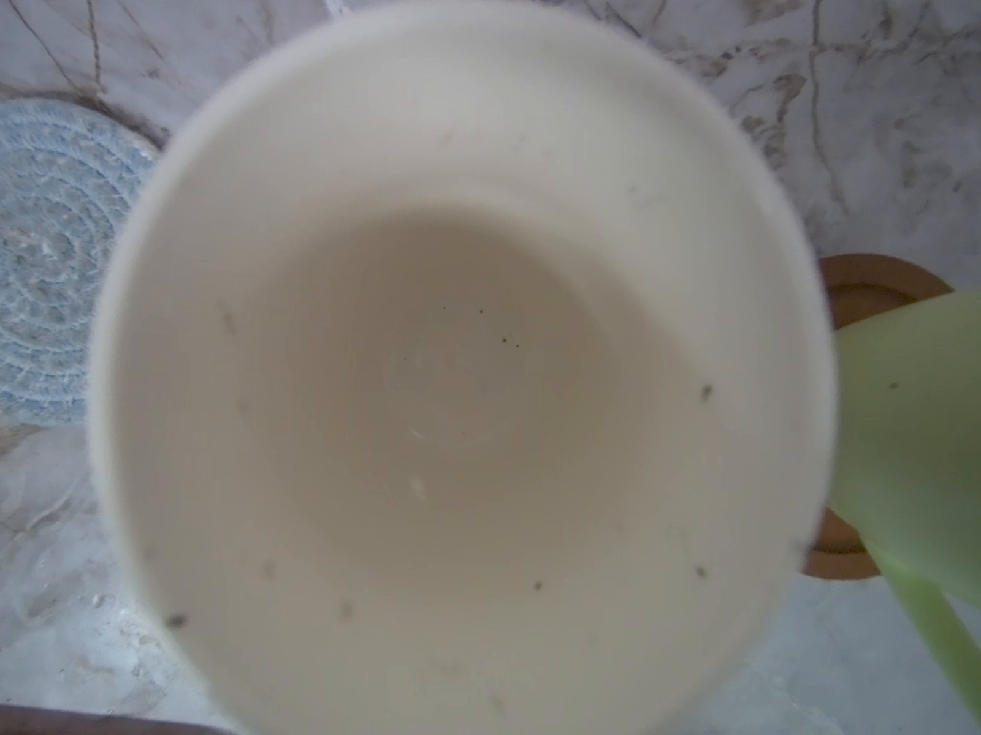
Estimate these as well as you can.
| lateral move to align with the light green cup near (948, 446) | Right: 10.8 centimetres. |
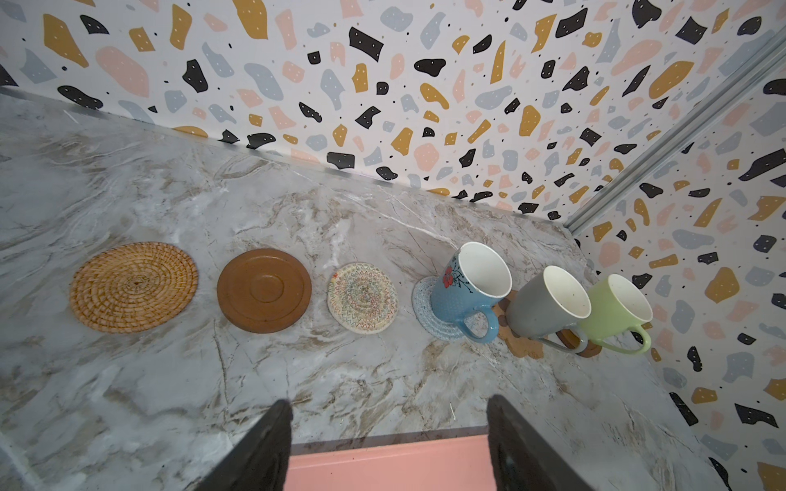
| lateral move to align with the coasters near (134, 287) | Left: 27.4 centimetres. |
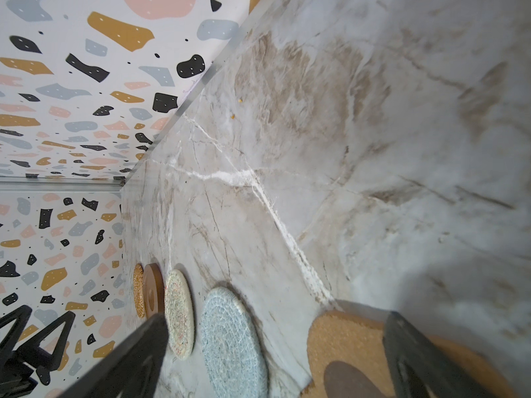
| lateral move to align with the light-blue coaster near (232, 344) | Left: 3.6 centimetres. |
